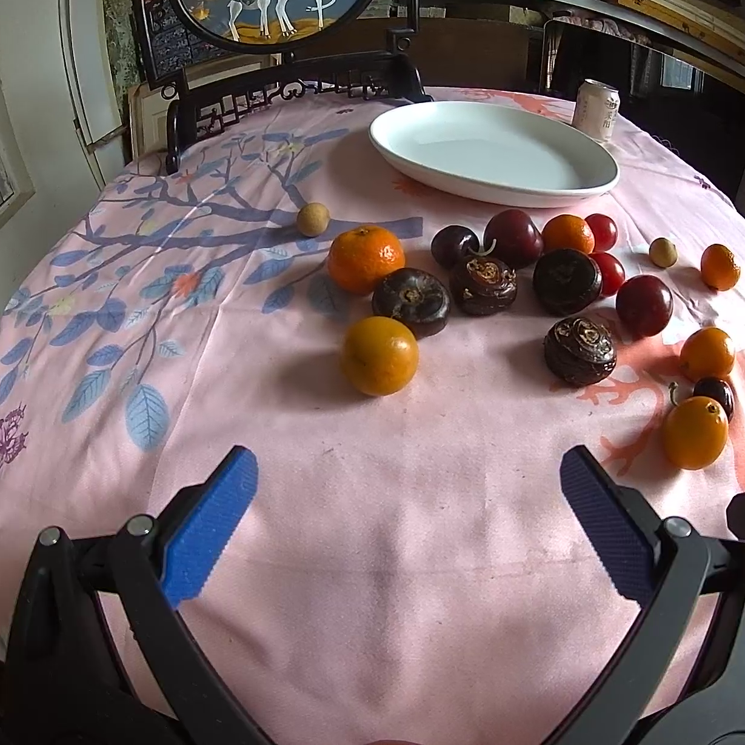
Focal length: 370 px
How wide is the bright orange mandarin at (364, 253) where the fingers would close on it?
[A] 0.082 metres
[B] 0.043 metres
[B]
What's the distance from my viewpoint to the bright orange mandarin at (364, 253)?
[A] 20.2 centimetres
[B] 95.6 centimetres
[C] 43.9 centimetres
[A]
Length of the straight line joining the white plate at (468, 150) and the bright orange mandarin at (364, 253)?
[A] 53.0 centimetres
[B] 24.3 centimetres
[B]
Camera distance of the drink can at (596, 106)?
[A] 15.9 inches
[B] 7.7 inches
[A]
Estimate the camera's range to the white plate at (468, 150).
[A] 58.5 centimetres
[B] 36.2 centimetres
[B]
